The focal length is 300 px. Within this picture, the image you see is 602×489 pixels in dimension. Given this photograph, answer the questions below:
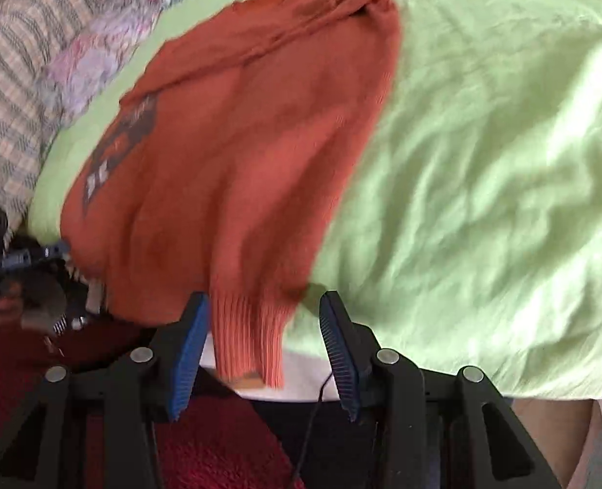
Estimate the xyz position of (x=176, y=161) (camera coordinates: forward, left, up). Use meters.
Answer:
(0.257, 0.116, 0.078)

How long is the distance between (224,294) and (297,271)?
4.7cm

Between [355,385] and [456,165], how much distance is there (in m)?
0.096

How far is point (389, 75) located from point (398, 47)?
0.138 ft

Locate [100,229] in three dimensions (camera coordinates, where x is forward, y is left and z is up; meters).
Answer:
(0.290, 0.229, 0.013)

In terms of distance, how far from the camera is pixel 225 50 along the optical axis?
336mm

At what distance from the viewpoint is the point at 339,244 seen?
0.422 feet

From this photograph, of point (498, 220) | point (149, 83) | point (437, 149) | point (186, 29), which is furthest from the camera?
point (186, 29)

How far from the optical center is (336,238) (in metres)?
0.130

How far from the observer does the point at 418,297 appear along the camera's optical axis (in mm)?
110

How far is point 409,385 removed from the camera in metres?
0.069

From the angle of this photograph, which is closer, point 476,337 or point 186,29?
point 476,337

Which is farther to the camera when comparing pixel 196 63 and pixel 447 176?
pixel 196 63

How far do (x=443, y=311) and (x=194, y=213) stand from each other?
0.154 meters

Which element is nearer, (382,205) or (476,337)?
(476,337)

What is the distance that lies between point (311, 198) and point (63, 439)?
0.432ft

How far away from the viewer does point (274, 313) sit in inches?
5.58

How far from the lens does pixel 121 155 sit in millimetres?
328

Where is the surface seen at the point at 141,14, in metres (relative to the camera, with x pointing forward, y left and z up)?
(0.640, 0.483, 0.728)

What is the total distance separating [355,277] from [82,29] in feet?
3.490

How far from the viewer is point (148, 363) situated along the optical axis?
0.072m

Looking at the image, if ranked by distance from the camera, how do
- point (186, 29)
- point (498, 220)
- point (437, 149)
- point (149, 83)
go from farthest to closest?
point (186, 29), point (149, 83), point (437, 149), point (498, 220)

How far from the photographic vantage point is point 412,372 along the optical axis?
7.4 centimetres
